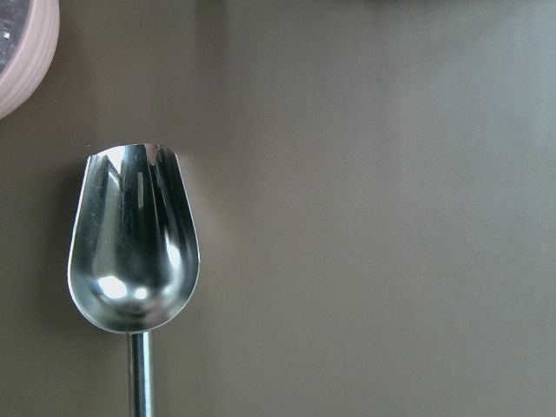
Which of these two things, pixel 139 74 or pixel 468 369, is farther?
pixel 468 369

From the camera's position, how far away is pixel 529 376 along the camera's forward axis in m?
0.355

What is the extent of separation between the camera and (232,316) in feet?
1.120

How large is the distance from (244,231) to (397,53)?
0.199 m

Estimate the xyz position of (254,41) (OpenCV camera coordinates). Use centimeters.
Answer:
(-2.0, -13.8, 33.4)

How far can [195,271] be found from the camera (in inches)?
11.99

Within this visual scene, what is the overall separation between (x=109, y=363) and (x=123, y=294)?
0.072 metres

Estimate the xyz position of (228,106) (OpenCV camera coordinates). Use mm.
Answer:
(-42, -84, 335)

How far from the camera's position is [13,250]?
0.330 meters

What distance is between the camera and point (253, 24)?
0.334 m

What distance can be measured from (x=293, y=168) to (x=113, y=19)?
19.1 cm

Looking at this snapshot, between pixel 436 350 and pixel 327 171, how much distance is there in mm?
183

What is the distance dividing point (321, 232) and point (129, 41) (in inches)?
8.85

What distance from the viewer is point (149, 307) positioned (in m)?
0.313

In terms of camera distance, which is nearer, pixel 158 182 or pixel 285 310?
pixel 158 182

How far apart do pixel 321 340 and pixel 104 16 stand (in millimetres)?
325

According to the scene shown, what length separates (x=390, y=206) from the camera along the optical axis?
344 mm

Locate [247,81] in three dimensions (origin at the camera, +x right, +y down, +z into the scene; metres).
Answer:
(-0.027, -0.105, 0.335)

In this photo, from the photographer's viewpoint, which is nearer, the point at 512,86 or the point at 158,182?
the point at 158,182

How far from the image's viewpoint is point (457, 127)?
344 mm

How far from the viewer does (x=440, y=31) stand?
1.118ft
